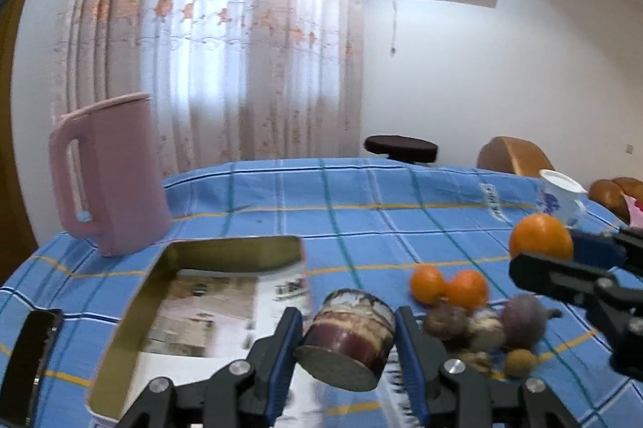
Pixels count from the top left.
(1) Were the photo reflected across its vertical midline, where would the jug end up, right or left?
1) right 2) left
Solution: 1)
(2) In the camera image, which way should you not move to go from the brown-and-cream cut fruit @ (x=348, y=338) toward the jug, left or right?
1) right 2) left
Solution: 1)
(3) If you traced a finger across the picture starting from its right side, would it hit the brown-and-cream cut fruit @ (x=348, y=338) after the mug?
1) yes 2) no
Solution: 1)
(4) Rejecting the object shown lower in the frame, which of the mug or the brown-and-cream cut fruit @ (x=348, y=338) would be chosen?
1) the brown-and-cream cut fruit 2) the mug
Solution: 2)
